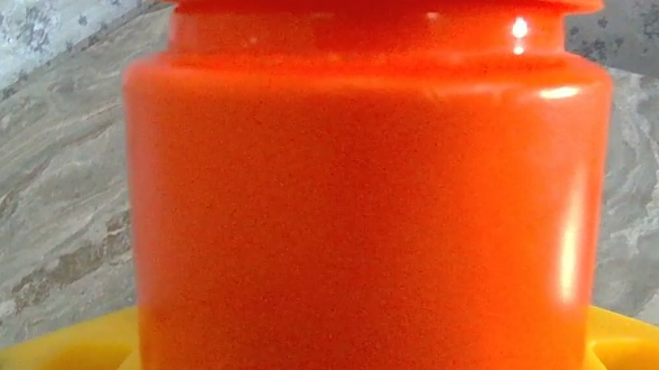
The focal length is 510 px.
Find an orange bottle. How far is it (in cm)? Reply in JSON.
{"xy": [367, 125], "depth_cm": 4.3}
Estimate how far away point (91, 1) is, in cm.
58.8
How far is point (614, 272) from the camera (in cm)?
36.6
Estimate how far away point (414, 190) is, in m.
0.044
